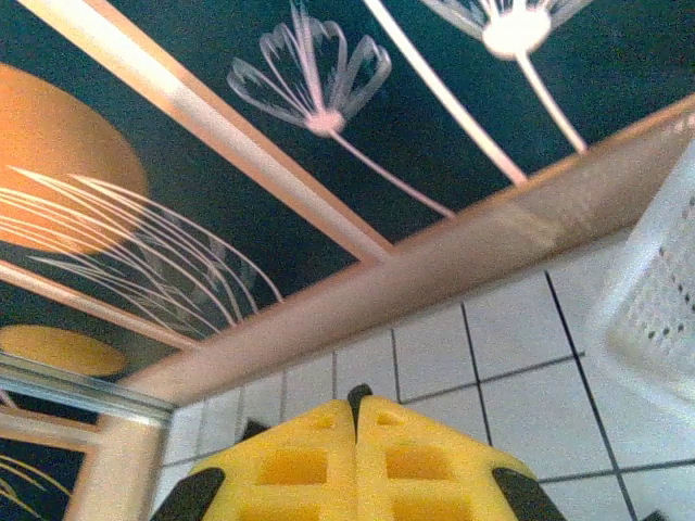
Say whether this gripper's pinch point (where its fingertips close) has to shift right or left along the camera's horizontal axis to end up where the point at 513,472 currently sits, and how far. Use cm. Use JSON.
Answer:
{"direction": "right", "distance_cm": 2.2}

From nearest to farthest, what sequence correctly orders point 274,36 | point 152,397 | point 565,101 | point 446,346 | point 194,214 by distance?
1. point 274,36
2. point 565,101
3. point 194,214
4. point 446,346
5. point 152,397

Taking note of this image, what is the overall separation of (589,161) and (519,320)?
0.17 meters

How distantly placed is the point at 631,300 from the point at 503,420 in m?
0.17

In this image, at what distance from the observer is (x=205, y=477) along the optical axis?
0.06 metres

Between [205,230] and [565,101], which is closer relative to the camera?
[565,101]

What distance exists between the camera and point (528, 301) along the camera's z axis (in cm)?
45.7

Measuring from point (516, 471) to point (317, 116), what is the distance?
1.034 feet

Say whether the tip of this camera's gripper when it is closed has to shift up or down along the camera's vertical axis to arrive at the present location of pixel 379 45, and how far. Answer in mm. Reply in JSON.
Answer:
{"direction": "up", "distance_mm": 185}

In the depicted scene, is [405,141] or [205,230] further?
[205,230]

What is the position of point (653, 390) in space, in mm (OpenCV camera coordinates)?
(193, 79, 267)

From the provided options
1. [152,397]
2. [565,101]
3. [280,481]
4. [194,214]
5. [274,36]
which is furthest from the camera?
[152,397]

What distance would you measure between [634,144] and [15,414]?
89.4cm

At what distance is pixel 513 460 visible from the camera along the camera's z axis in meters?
0.07

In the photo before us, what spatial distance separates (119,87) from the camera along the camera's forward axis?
31.3cm

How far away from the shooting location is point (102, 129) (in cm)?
34.2

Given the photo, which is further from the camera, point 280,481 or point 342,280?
point 342,280

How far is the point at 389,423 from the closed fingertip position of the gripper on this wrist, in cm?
1.6

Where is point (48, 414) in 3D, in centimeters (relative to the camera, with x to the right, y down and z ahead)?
(-49.6, 24.7, 70.4)

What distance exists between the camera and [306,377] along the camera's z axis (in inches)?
24.49

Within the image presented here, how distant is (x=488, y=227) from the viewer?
0.44 metres

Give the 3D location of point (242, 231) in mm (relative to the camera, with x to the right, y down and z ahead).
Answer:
(-108, -35, 443)

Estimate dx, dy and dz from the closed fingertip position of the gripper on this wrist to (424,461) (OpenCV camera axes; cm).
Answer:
(1.1, -0.2, -2.3)

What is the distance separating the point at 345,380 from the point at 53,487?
1.682 feet

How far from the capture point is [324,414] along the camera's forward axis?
82 mm

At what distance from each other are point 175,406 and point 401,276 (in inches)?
22.18

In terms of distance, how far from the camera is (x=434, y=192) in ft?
1.32
